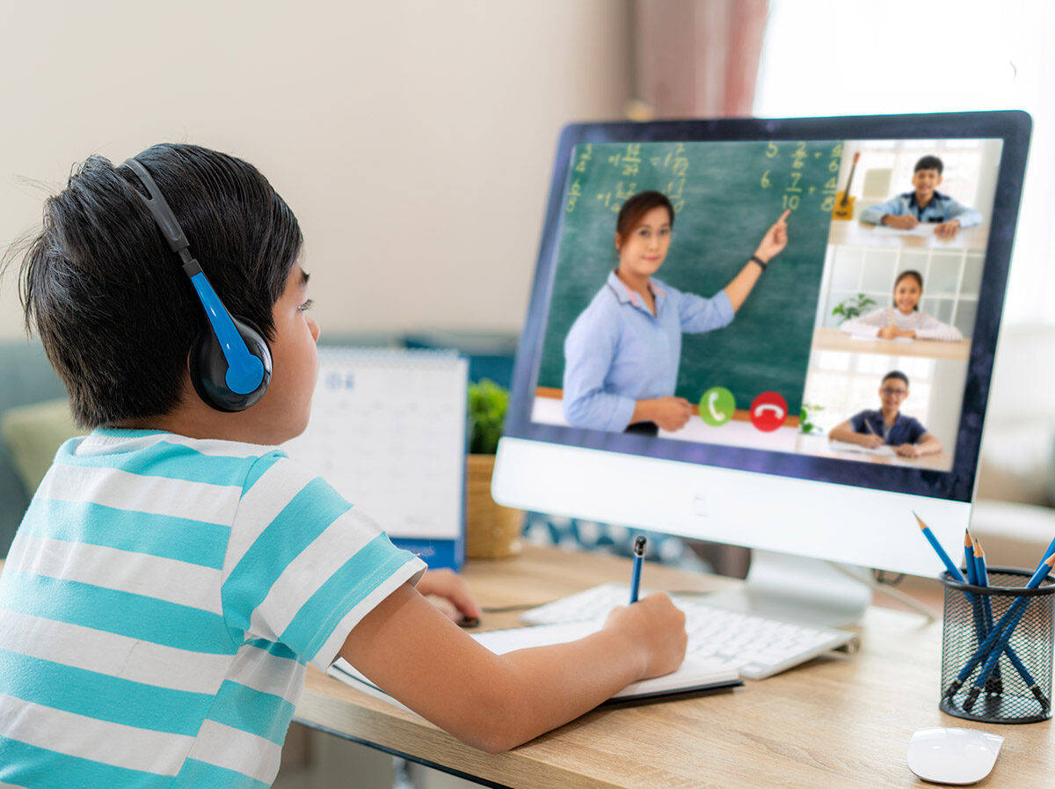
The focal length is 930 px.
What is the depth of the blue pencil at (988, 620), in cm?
73.5
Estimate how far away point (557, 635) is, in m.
0.772
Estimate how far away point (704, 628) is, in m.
0.896
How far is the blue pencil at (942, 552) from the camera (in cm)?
75.6
